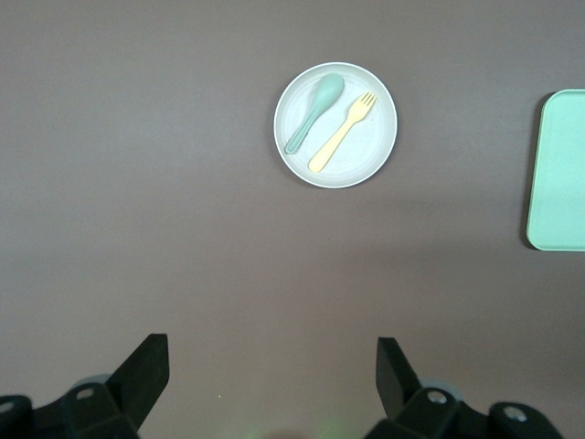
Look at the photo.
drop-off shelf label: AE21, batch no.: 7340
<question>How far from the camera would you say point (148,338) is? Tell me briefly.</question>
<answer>5.8 inches or so.</answer>
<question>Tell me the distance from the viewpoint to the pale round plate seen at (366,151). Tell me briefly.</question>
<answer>The depth is 23.5 inches.</answer>
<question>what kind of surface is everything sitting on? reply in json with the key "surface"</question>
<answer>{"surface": "plain smooth grayish-brown surface"}</answer>
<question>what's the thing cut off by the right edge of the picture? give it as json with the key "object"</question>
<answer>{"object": "tray"}</answer>
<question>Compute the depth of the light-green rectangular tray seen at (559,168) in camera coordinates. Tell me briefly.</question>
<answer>About 22.9 inches.</answer>
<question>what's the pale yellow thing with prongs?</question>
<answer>it's a fork.</answer>
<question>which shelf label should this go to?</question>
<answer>it should go to shelf AE21.</answer>
